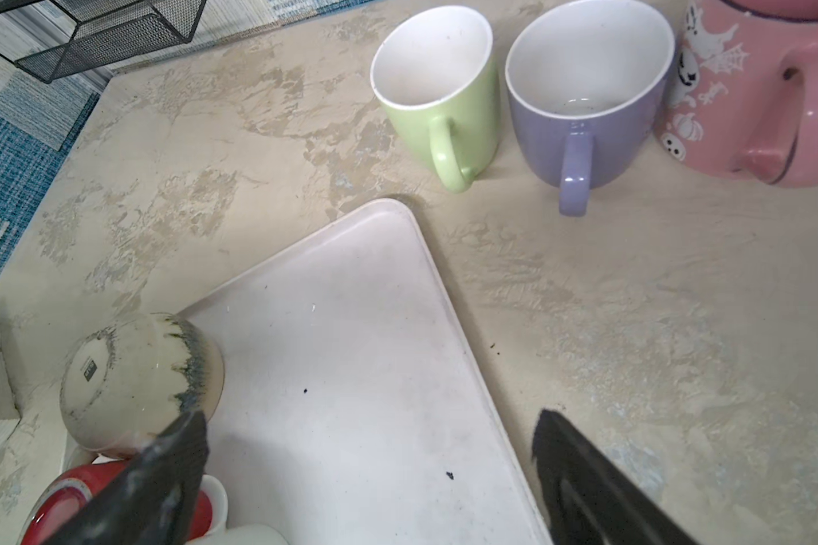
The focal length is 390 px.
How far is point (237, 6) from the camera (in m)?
0.57
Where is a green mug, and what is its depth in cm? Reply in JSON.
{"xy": [432, 71], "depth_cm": 30.0}
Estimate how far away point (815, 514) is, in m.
0.17
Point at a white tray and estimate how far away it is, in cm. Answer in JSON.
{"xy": [333, 462], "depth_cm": 26.6}
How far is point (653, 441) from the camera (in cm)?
20.7
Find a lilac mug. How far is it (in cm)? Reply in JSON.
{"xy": [589, 59], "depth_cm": 26.8}
